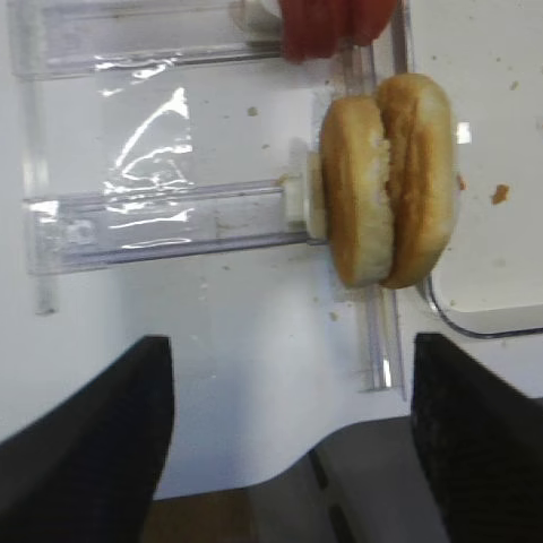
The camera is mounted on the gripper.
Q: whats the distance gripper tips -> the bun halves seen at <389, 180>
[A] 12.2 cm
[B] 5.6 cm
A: A
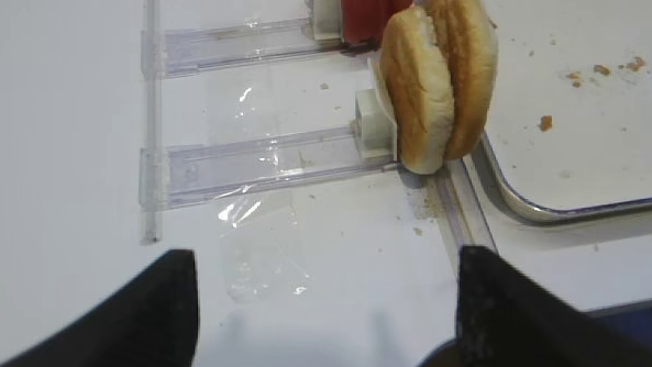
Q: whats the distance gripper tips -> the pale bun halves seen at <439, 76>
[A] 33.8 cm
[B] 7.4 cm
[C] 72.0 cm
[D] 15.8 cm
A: D
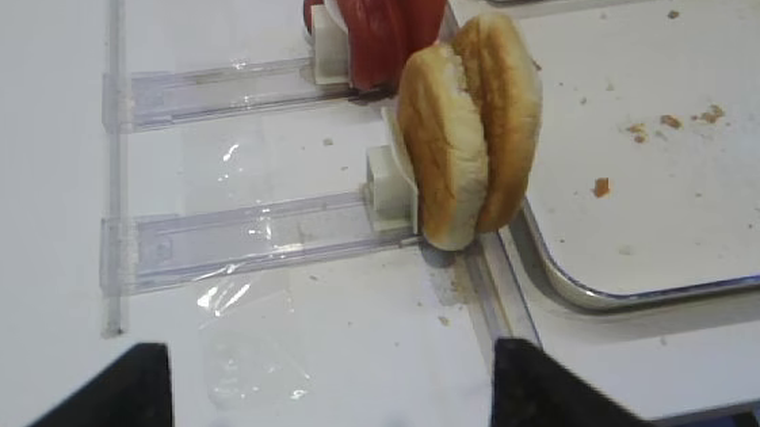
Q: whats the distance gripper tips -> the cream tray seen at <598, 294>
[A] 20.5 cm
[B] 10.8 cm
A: A
